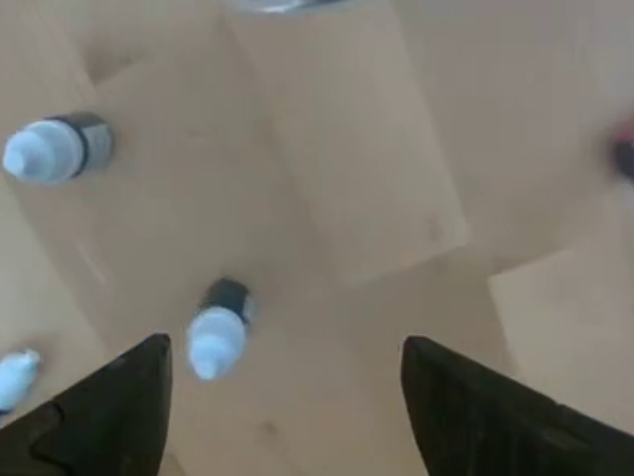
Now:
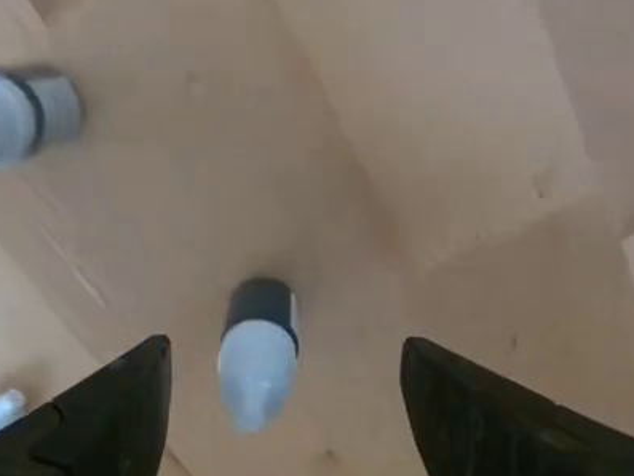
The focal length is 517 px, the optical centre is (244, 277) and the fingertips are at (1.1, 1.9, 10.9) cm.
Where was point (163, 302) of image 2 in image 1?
[152, 291]
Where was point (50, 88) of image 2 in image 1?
[94, 132]
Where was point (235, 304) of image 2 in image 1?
[206, 295]
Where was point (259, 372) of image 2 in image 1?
[218, 346]
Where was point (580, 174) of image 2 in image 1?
[457, 227]
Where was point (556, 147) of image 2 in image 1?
[441, 207]
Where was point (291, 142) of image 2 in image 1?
[257, 186]
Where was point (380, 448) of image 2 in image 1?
[309, 423]
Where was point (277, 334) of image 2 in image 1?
[234, 320]
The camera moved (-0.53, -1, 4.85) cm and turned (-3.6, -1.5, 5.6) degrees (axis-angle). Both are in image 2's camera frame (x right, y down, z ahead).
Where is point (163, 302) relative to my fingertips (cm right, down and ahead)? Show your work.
Same point in image 1: (152, 291)
Lens distortion: small
Corrected for the turn = (152, 291) rotated by (3.6, 1.5, -5.6) degrees = (166, 267)
Disparity in y = 267 - 302 = -35 px
Pixels from centre = 267 - 277 = -10 px
Depth = (focal length * move down - pixels from centre * move ahead) / disparity = (517 * (-1) - (-10) * 4.85) / (-35) = (-517 - (-48.5)) / (-35) = -468.5 / (-35) = 13.4 cm
Right of the camera = (x - centre x) * depth / focal length = (163 - 244) * 13.4 / 517 = -2.1 cm
Down from the camera = (y - centre y) * depth / focal length = (302 - 277) * 13.4 / 517 = 0.6 cm
Offset = (right, down, depth) - fingertips = (-2.1, 0.6, 13.4) - (1.1, 1.9, 10.9) = (-3.2, -1.3, 2.5) cm
Would closing now pinch that exact spot? no
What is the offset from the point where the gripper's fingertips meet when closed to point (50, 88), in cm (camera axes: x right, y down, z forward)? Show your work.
Same point in image 1: (94, 132)
Lens distortion: small
Corrected for the turn = (94, 132) rotated by (3.6, 1.5, -5.6) degrees = (91, 113)
Disparity in x = 91 - 50 = 41 px
Pixels from centre = 91 - 244 = -153 px
Depth = (focal length * move right - pixels from centre * move ahead) / disparity = (517 * (-0.53) - (-153) * 4.85) / 41 = (-274.01 - (-742.05)) / 41 = 468.04 / 41 = 11.4 cm
Right of the camera = (x - centre x) * depth / focal length = (50 - 244) * 11.4 / 517 = -4.3 cm
Down from the camera = (y - centre y) * depth / focal length = (88 - 277) * 11.4 / 517 = -4.2 cm
Offset = (right, down, depth) - fingertips = (-4.3, -4.2, 11.4) - (1.1, 1.9, 10.9) = (-5.4, -6.1, 0.5) cm
Would closing now pinch that exact spot? no
